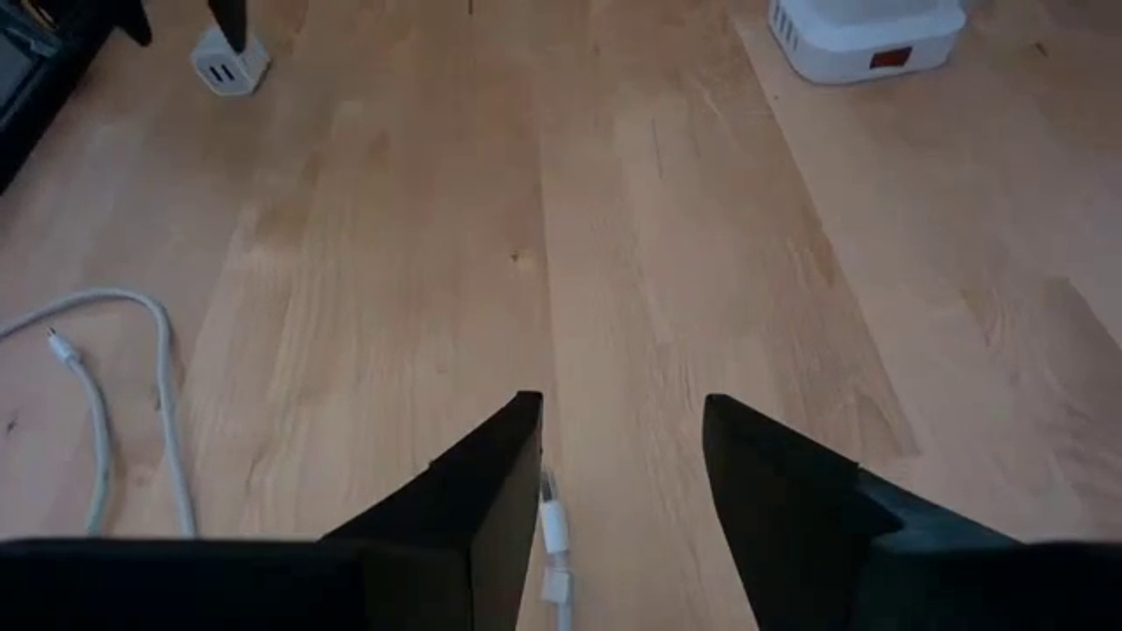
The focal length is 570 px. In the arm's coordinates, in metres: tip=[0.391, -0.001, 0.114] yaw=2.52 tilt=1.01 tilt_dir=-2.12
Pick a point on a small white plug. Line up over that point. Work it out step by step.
Small white plug: pixel (556, 528)
Going straight down, the gripper lands at: (631, 567)
Offset right in the picture ≈ -0.026 m
Offset up in the picture ≈ 0.014 m
Picture right, in the arm's axes = (cos(yaw), sin(yaw)) = (cos(2.52), sin(2.52)) = (-0.813, 0.582)
Picture up, in the arm's axes = (-sin(yaw), cos(yaw)) = (-0.582, -0.813)
Move = offset right × picture right + offset up × picture up = -0.026 × (-0.813, 0.582) + 0.014 × (-0.582, -0.813) = (0.013, -0.027) m
New position = tip + move = (0.391, -0.001) + (0.013, -0.027) = (0.404, -0.028) m
Length of the move = √(0.013² + (-0.027)²) = 0.030 m
Lined up before the move (within 0.02 m)? 0.030 ≥ 0.02, so no
